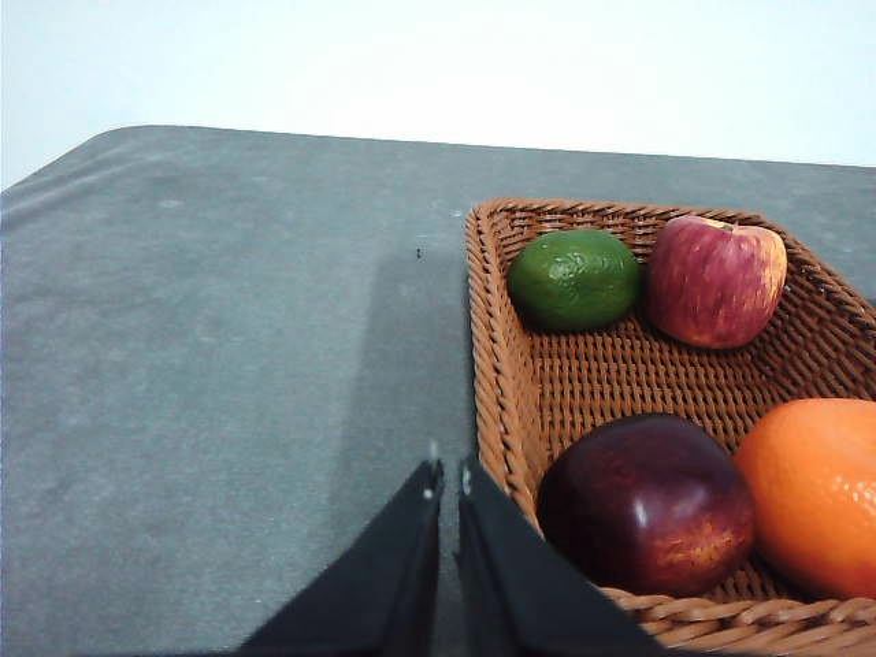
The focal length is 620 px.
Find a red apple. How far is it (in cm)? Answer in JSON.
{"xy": [715, 279], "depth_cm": 32.3}
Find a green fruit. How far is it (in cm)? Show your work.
Position in the image: (575, 279)
Edges: (573, 230), (573, 331)
Apparent size = 331 − 230 = 101 px
True size ≈ 5.7 cm
Depth = focal length × true size ÷ apparent size = 620 × 5.7 ÷ 101 = 35.0 cm
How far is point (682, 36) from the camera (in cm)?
66.0
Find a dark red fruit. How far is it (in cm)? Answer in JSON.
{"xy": [646, 501], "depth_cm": 19.1}
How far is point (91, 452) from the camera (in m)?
0.280
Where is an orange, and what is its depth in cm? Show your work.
Position in the image: (816, 493)
Edges: (805, 400), (805, 583)
Apparent size = 583 − 400 = 183 px
True size ≈ 6.6 cm
Depth = focal length × true size ÷ apparent size = 620 × 6.6 ÷ 183 = 22.4 cm
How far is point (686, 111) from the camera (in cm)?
70.3
